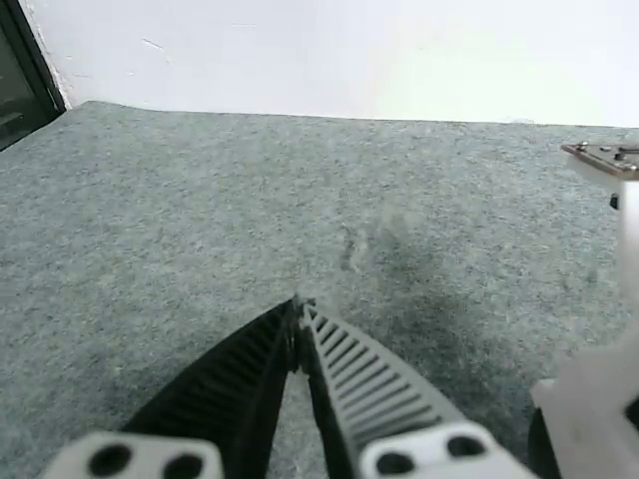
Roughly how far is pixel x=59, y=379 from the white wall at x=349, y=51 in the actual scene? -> 349 millimetres
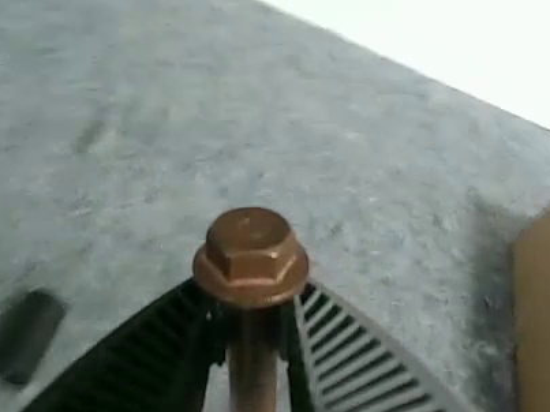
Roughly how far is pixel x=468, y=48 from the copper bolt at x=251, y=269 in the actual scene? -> 427 millimetres
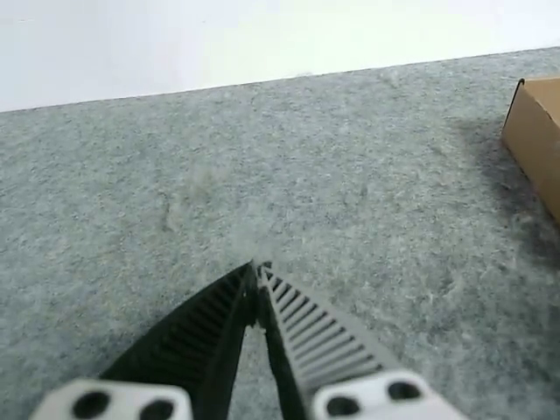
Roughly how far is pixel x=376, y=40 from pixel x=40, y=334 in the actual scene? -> 393 millimetres
